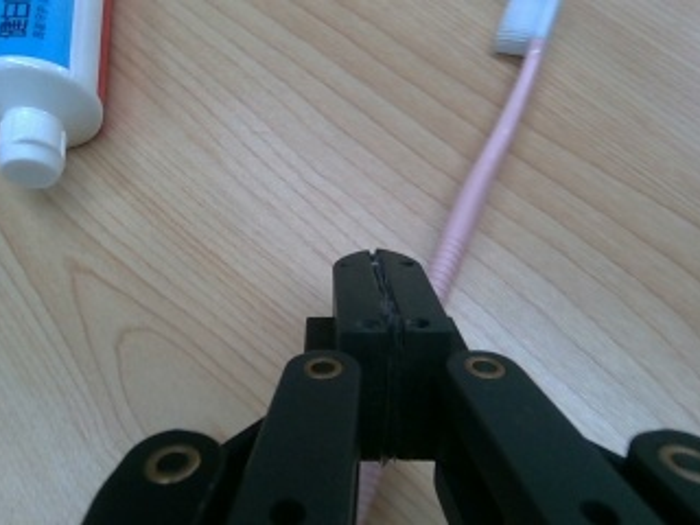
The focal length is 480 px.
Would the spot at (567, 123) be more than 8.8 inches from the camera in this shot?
No.

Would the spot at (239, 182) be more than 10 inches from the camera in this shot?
No.

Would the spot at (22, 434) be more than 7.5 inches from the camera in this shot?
No.

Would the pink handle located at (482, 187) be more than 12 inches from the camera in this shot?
No.

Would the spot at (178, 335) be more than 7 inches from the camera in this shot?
No.

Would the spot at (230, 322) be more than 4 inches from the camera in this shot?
Yes.

